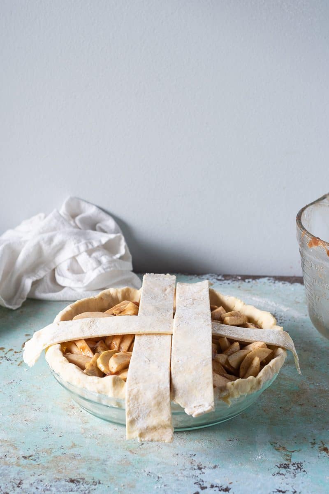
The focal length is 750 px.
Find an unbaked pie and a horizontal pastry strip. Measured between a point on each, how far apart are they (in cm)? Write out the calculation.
Unbaked pie: pixel (163, 350), depth: about 76.7 cm
Horizontal pastry strip: pixel (141, 327), depth: about 79.7 cm
Gap across the image: about 3.1 cm
Depth gap = 79.7 - 76.7 = 3.0 cm
Straight-line distance = sqrt(gap across the image^2 + depth gap^2) = sqrt(3.1^2 + 3.0^2) = 4.3 cm
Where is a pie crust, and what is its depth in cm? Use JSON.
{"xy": [120, 385], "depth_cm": 73.1}
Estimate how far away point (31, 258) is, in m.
1.06
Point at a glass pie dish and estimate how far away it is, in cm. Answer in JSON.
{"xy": [179, 415], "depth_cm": 74.5}
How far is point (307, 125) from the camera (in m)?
1.06
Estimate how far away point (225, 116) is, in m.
1.06
